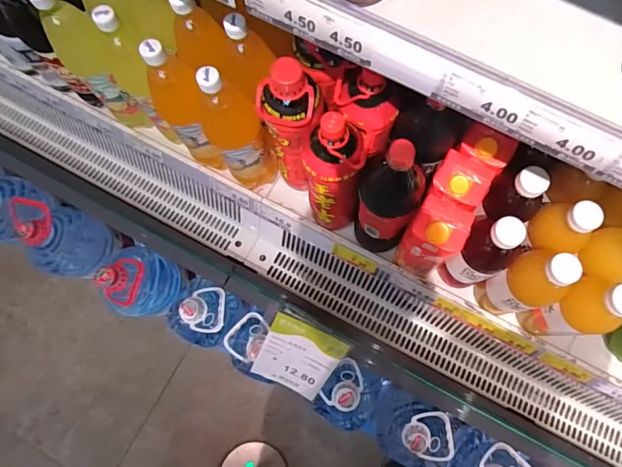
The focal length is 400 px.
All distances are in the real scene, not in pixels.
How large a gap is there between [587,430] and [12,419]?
4.556 ft

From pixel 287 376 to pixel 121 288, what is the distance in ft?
1.192

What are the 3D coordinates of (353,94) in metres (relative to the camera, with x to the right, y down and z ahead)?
(0.059, -0.184, 0.533)

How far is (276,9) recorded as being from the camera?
1.354 ft

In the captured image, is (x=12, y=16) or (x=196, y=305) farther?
(x=196, y=305)

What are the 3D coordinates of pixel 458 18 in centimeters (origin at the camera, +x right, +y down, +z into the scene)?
(14.2, -20.6, 37.4)

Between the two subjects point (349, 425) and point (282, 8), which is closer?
point (282, 8)

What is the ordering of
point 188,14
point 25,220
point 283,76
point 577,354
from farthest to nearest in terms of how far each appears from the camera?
1. point 25,220
2. point 577,354
3. point 188,14
4. point 283,76

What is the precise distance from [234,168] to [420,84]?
37.8 centimetres

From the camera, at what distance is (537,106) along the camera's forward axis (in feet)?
1.157

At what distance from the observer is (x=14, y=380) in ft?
3.675

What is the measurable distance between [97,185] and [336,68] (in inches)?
22.58

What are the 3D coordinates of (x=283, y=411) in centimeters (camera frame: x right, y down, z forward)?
(-6.8, 46.1, 104.1)

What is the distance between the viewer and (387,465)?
97.0 centimetres

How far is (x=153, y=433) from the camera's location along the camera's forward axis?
1.070 meters

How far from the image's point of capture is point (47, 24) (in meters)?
0.592

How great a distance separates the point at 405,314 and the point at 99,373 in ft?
2.763

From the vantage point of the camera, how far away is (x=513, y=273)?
0.559 m

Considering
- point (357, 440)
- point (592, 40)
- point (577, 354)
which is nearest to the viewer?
point (592, 40)

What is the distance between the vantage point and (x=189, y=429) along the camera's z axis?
3.541 ft

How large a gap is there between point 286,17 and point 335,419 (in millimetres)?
788

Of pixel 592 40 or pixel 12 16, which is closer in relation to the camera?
pixel 592 40

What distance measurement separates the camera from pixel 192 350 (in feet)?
3.587
